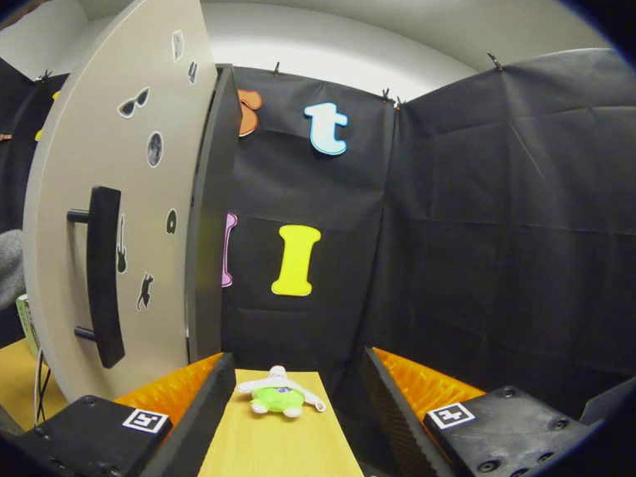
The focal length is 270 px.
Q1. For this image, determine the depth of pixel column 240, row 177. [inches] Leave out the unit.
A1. 35.6

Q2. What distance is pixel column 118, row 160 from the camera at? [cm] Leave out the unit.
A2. 17.3

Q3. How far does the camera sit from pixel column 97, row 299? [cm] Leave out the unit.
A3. 11.8

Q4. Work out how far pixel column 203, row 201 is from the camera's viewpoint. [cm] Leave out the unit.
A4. 44.3

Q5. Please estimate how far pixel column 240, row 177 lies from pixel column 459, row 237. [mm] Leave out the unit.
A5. 775

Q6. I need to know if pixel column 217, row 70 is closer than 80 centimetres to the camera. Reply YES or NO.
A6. YES

